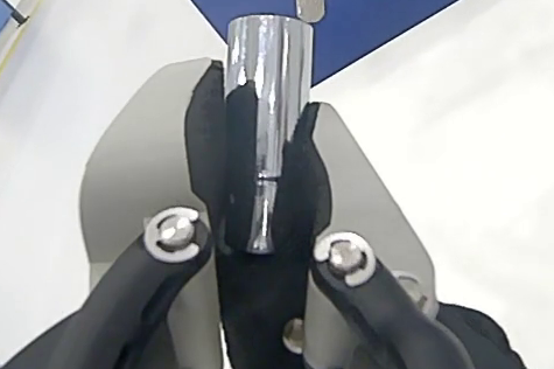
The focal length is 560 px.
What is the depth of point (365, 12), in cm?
68.6
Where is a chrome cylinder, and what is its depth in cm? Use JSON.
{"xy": [266, 47], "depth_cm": 12.2}
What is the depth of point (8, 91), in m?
3.980
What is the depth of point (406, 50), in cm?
60.9
